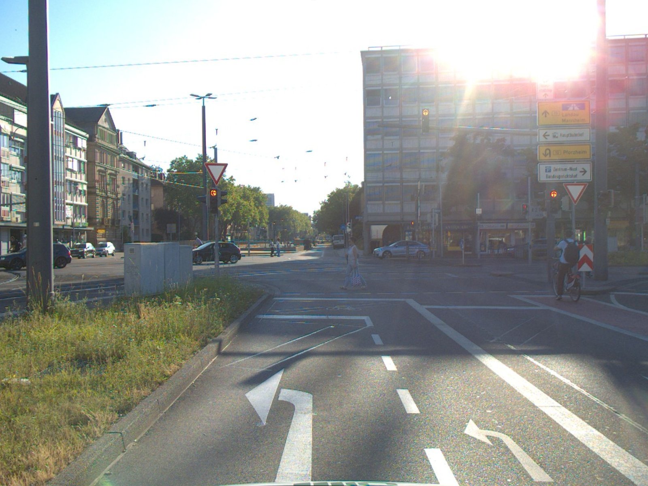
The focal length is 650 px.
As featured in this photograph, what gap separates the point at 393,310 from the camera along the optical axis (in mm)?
14627

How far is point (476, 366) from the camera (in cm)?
817

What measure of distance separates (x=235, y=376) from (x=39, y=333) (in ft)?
12.5

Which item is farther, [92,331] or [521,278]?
[521,278]

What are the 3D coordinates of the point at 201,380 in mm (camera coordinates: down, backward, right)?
(1449, -7219, -1349)

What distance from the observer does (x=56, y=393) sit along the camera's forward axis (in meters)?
5.94

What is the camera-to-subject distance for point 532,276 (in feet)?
86.5

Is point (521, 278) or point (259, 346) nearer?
point (259, 346)

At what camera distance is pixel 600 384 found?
23.8 ft

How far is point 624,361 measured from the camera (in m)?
8.72

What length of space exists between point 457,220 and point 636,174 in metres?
15.9

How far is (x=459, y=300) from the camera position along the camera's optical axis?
16973 mm

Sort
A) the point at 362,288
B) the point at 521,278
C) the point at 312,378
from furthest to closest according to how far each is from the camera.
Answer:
the point at 521,278 > the point at 362,288 > the point at 312,378

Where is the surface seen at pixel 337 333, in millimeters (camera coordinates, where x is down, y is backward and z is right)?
(1439, -10873, 225)

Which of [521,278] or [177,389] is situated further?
[521,278]

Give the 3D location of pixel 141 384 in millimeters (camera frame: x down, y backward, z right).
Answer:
(1282, -6160, -1728)

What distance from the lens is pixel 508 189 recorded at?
6455 cm

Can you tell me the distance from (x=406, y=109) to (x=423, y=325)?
2197 inches

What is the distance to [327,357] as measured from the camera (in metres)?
8.91

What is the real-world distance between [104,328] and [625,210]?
6327 cm

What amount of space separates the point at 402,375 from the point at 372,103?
60.3m

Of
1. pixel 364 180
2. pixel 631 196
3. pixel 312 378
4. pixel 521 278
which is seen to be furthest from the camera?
pixel 364 180

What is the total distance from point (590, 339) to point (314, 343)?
14.6ft
